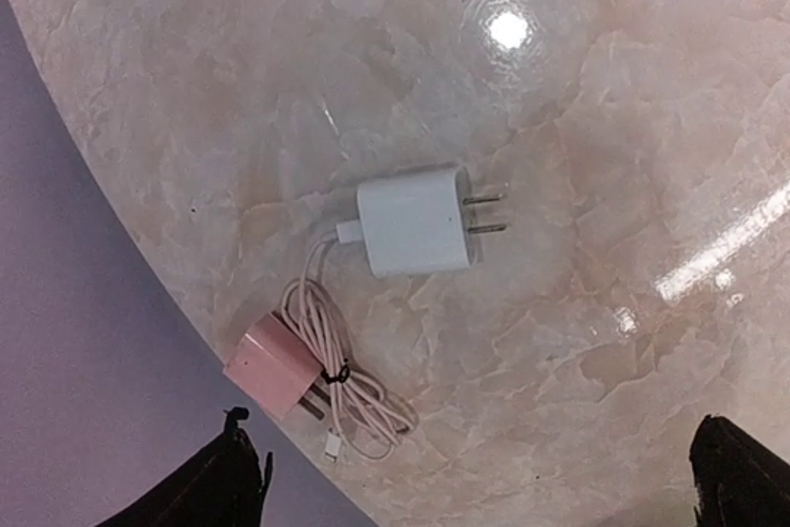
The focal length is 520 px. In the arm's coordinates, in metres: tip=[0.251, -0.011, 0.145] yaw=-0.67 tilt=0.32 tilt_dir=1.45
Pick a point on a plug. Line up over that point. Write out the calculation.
Plug: at (416, 227)
Spot straight below the gripper: (526, 259)
Offset right in the picture ≈ -0.042 m
Offset up in the picture ≈ 0.021 m
Picture right, in the arm's axes = (cos(yaw), sin(yaw)) = (cos(-0.67), sin(-0.67)) = (0.784, -0.621)
Picture up, in the arm's axes = (-sin(yaw), cos(yaw)) = (0.621, 0.784)
Move = offset right * picture right + offset up * picture up = -0.042 * (0.784, -0.621) + 0.021 * (0.621, 0.784) = (-0.020, 0.043) m
New position = tip + move = (0.251, -0.011) + (-0.020, 0.043) = (0.231, 0.032) m
Length of the move = sqrt((-0.020)^2 + 0.043^2) = 0.047 m
Lined up already (within 0.02 m)? 0.047 >= 0.02, so no
